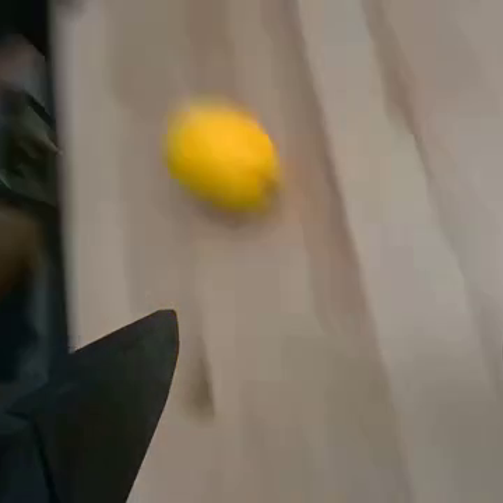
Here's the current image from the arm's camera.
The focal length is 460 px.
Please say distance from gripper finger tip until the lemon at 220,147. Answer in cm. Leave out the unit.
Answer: 14.1
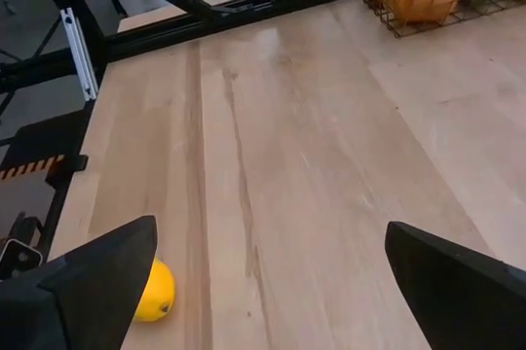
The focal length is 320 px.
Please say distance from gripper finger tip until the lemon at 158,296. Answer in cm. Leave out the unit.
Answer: 18.1
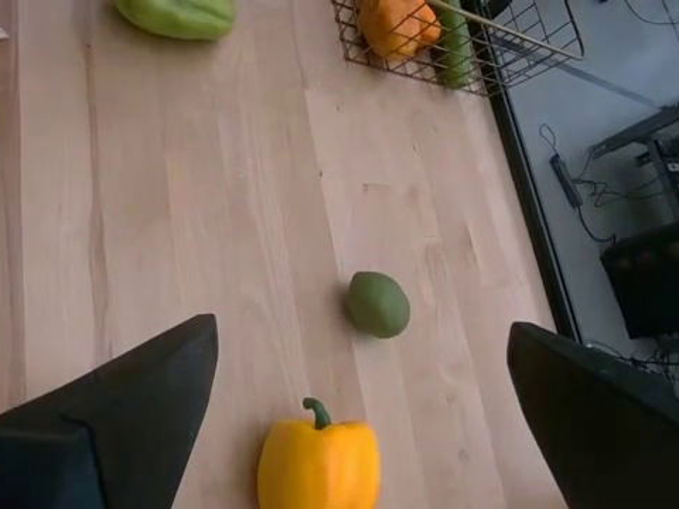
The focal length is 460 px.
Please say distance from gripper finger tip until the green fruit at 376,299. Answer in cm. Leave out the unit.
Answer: 26.5
